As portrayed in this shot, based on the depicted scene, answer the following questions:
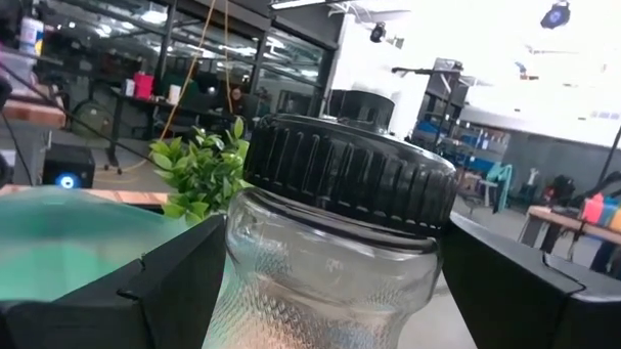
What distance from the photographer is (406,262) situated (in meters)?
0.084

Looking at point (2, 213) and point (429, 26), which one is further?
point (429, 26)

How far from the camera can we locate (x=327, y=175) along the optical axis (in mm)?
77

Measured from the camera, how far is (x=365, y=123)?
3.67 inches

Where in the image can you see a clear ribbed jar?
(324,265)

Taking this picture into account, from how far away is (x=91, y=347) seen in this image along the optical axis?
0.047m

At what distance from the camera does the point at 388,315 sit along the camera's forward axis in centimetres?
8.6

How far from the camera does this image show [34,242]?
360 mm

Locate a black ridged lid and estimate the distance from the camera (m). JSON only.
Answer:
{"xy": [352, 170], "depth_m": 0.077}

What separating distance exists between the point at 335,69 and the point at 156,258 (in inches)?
201.19

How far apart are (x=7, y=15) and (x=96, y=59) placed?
1328 millimetres

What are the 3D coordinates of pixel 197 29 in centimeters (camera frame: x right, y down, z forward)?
(-142.6, -184.0, 419.0)

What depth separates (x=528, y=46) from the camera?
400.8 cm

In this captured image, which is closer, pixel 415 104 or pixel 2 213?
pixel 2 213

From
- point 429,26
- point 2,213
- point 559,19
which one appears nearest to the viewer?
point 2,213

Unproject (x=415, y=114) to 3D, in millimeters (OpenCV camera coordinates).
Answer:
(1328, -761, 4201)

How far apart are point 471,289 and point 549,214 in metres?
2.492

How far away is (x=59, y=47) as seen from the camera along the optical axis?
138.45 inches

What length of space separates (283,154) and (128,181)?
3.452 metres
